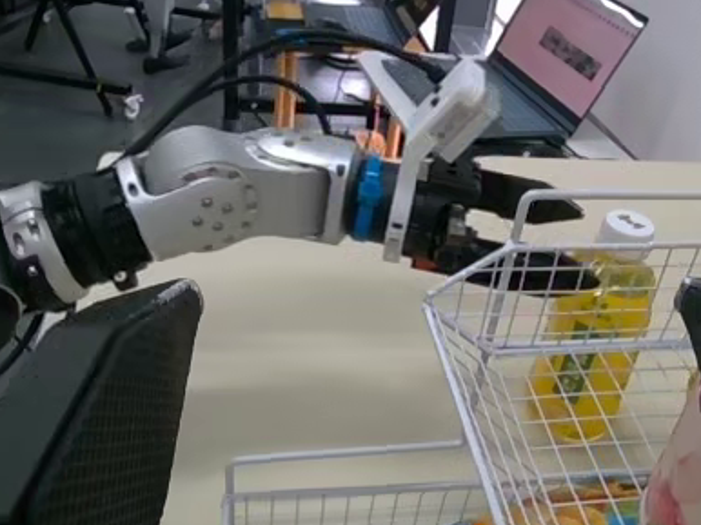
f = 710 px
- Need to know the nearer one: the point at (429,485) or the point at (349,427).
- The point at (429,485).
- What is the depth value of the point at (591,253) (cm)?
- 40.2 cm.
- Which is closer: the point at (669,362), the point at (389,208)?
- The point at (389,208).
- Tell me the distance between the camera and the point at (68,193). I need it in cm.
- 38.2 cm.
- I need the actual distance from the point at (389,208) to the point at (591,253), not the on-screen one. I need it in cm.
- 12.0 cm.
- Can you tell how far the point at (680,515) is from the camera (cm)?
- 20.5 cm.
